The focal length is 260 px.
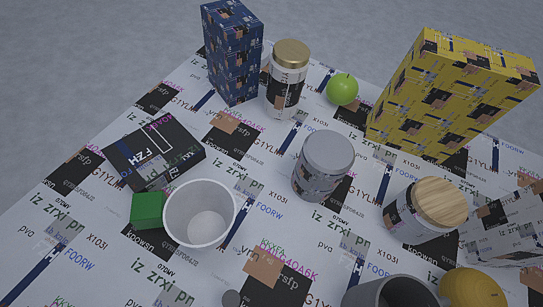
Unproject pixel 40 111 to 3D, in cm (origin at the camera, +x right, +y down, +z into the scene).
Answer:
(-114.1, -20.7, 129.1)

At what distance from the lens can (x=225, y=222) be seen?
0.392m

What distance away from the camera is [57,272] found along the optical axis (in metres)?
0.341

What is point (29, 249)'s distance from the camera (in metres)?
0.352

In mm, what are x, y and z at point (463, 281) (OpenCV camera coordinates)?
(247, 164, 336)

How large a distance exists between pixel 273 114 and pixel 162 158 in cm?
21.6

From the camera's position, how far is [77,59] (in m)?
1.506

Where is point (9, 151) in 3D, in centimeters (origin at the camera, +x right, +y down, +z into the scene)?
(-116.5, -0.7, 116.1)

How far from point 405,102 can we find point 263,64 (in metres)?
0.313

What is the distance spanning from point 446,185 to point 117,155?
0.487 m

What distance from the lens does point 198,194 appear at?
0.366m

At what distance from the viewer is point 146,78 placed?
1485mm

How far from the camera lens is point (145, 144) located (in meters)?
0.421

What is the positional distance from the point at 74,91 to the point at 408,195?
5.381ft

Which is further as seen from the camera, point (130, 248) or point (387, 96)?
point (387, 96)

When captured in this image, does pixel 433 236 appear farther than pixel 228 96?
No

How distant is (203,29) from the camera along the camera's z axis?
1.492ft

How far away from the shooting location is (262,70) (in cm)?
59.4

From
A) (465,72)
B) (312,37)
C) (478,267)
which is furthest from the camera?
(312,37)

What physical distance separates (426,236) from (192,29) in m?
1.865

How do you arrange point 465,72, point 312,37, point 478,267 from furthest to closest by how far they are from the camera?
point 312,37
point 478,267
point 465,72

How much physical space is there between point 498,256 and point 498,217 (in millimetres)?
53
